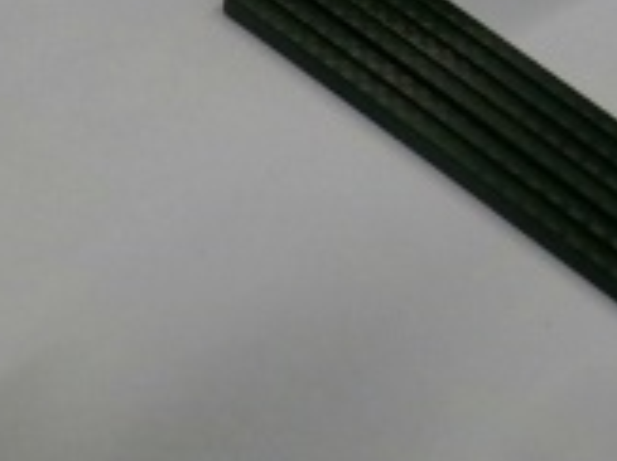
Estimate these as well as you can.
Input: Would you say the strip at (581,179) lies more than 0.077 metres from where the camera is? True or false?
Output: True.
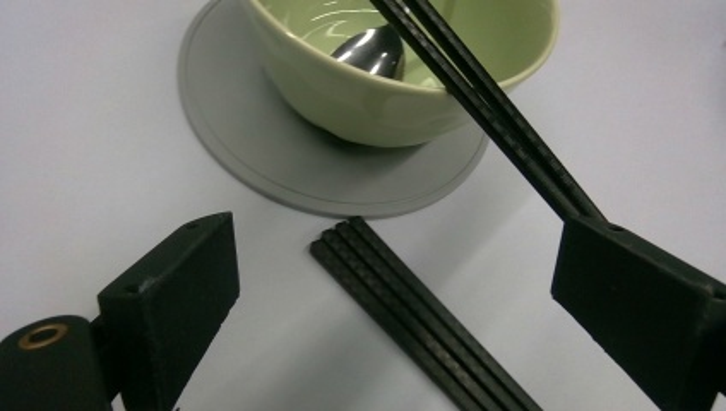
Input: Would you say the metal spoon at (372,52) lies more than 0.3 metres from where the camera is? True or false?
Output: False.
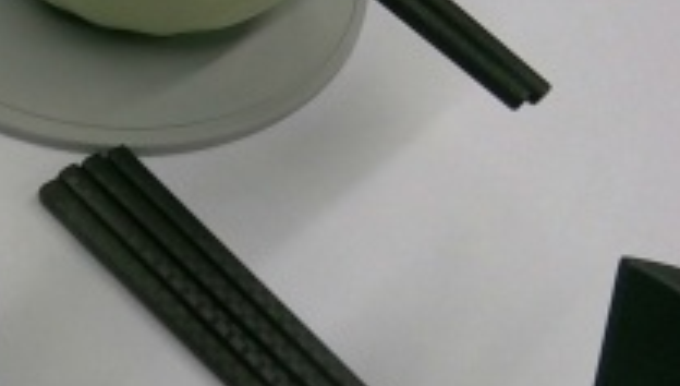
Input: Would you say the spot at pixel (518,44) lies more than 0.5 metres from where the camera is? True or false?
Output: False.
